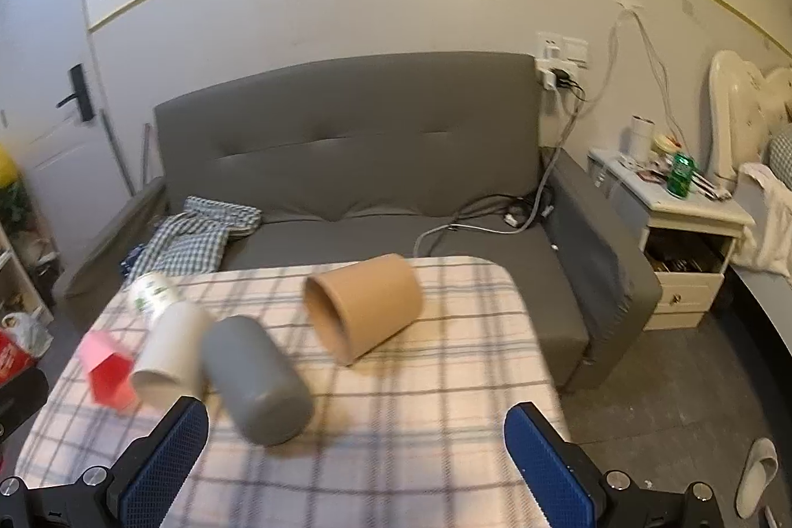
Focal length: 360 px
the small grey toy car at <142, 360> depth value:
Not in view.
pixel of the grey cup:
<257, 381>
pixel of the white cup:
<173, 353>
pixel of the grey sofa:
<358, 141>
